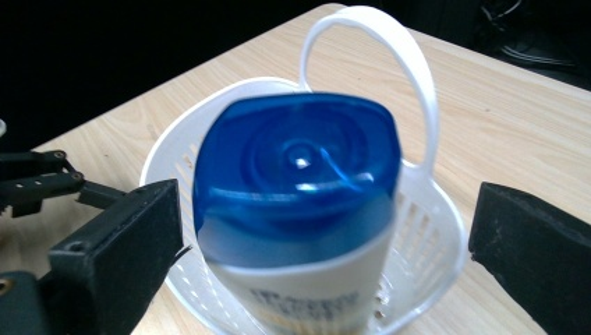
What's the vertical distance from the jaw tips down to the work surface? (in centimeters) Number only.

12.1

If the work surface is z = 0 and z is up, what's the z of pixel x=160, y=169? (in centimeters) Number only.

9.5

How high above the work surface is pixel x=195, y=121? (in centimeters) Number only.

9.7

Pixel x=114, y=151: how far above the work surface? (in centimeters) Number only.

0.0

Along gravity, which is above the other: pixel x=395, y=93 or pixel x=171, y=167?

pixel x=171, y=167

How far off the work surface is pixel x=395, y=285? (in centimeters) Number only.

1.9

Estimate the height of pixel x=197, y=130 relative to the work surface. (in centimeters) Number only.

9.2

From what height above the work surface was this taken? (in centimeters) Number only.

21.3

